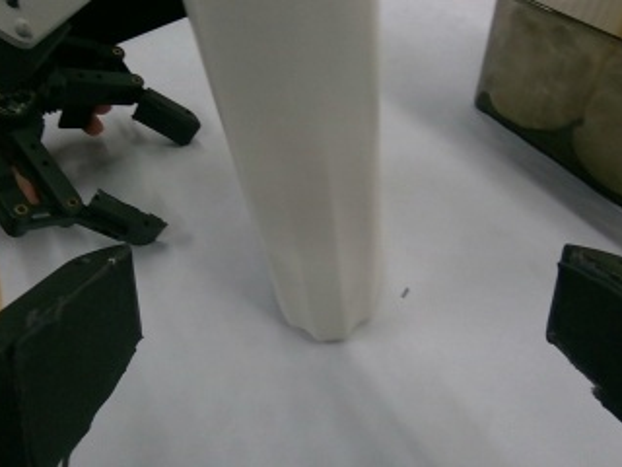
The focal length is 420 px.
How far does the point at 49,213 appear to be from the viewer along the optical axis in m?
0.20

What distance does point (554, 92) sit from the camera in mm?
221

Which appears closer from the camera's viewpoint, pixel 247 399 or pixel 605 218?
pixel 247 399

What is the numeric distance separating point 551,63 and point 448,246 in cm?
10.6

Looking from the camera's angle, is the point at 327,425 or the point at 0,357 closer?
the point at 0,357

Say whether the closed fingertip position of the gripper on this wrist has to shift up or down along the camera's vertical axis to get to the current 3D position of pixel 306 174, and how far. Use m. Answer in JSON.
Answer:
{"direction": "up", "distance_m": 0.023}

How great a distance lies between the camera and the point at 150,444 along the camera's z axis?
7.03 inches

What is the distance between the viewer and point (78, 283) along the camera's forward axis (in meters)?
0.07

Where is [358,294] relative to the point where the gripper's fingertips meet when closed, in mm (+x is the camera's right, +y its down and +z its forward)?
(12, 19, 60)

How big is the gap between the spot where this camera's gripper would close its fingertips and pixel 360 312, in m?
0.08

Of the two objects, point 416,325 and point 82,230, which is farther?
point 82,230

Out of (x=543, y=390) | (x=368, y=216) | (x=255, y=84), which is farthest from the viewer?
(x=543, y=390)

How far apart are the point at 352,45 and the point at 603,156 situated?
18.5 cm

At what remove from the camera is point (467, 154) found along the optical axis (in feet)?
0.84

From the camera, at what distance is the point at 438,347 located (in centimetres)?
19.0

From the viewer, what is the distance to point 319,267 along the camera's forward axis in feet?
0.49

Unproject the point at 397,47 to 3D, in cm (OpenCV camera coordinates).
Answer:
(6.8, -14.6, 33.2)

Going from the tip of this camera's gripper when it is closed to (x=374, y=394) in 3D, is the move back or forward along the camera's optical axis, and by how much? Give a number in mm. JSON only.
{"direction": "forward", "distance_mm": 69}

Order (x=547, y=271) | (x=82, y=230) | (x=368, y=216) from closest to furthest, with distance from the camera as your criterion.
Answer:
1. (x=368, y=216)
2. (x=547, y=271)
3. (x=82, y=230)

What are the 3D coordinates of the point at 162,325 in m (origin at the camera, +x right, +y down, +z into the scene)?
(-0.075, 0.046, 0.211)

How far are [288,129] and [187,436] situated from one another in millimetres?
143

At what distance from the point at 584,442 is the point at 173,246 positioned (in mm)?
212

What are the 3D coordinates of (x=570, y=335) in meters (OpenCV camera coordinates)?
(0.050, 0.020, 0.082)

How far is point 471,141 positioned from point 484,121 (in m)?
0.02

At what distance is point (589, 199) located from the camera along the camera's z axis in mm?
228

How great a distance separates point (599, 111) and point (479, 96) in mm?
80

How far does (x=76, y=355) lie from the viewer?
6.6 centimetres
